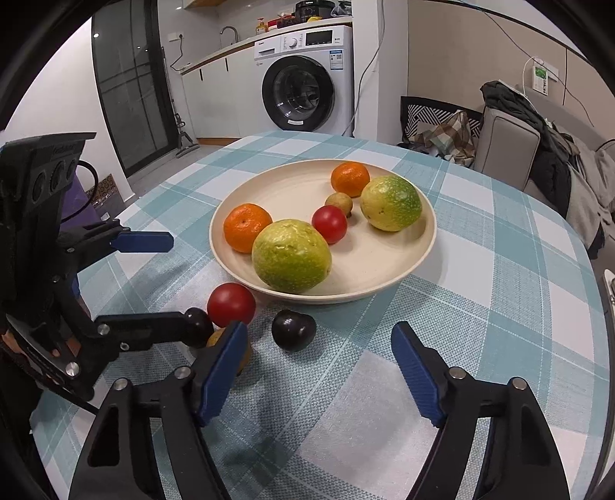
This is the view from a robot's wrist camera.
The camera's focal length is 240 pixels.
How far does the surface at (147, 209) lie from the point of view of this shot? 286 millimeters
What's nearer the camera in this picture, the surface at (401, 346) or the surface at (350, 375)? the surface at (401, 346)
Does the gap between the lens and the surface at (151, 107) exceed 1000 millimeters? yes
camera to the surface at (351, 465) distance pls 90 millimeters
How much deeper does the surface at (250, 335) sit in the image than the surface at (310, 416)? 37 millimeters
What is the true 3D distance from the surface at (250, 335) to the surface at (310, 416)? 66 millimeters
The surface at (147, 209) from the surface at (350, 375), distance? 360 millimeters
